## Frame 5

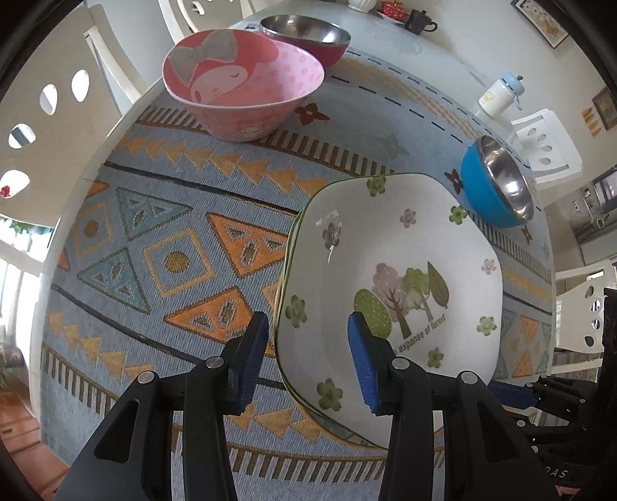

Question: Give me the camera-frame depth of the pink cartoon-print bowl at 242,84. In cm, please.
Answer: About 20cm from the camera.

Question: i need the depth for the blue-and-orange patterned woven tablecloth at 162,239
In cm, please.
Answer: About 16cm.

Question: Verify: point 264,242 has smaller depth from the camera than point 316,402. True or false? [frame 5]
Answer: false

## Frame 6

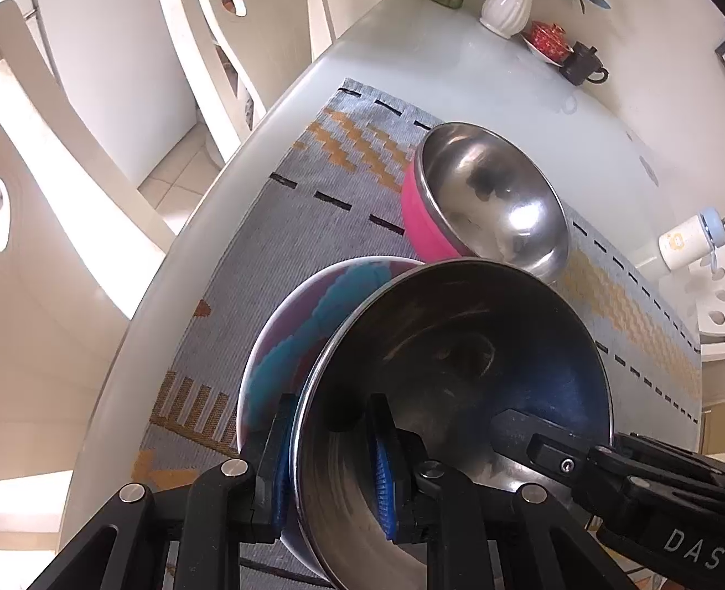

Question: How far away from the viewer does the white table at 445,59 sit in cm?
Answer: The white table at 445,59 sits about 36cm away.

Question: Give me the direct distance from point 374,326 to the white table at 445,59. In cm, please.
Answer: My estimate is 42cm.

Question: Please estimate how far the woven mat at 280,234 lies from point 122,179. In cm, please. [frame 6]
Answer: ~16cm

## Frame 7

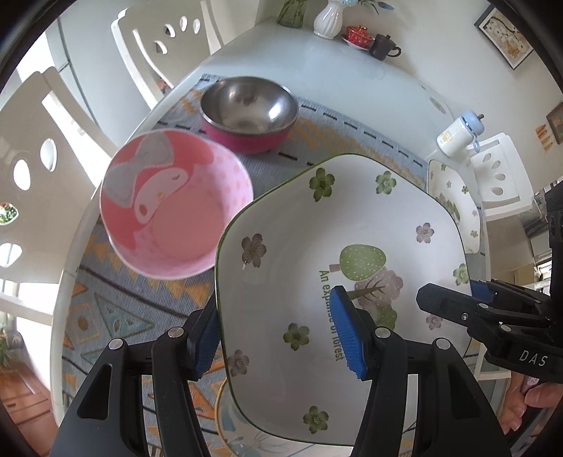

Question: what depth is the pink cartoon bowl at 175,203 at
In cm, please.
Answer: I'd say 22cm.

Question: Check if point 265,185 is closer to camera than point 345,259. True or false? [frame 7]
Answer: false

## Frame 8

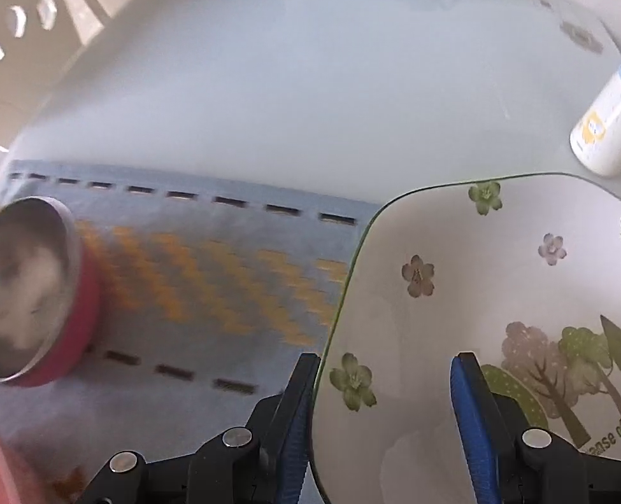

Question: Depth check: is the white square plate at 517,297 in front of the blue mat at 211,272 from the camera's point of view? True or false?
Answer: true

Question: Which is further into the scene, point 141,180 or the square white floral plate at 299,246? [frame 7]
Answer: That's point 141,180.

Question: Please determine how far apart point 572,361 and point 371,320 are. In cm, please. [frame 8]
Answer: 10cm

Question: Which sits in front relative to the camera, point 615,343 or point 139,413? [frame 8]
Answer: Looks like point 615,343.

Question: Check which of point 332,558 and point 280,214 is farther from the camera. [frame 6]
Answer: The more distant is point 280,214.

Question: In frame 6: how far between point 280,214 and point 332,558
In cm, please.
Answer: About 19cm, straight-line.

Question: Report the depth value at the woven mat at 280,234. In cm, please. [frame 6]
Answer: The camera is 20cm from the woven mat at 280,234.

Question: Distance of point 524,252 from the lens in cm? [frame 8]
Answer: Approximately 16cm.

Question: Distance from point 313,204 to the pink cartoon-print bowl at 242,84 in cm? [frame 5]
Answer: Just about 18cm.

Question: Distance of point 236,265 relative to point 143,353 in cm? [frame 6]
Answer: Straight line: 7cm.

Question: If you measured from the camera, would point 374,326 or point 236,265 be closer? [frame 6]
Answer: Point 374,326, it seems.

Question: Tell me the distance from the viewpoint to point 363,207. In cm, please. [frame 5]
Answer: It's about 15cm away.

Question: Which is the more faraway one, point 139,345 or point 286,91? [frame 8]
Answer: Point 286,91 is the more distant one.

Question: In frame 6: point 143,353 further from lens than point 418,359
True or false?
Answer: true

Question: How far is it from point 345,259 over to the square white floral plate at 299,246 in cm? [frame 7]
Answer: They're about 3cm apart.

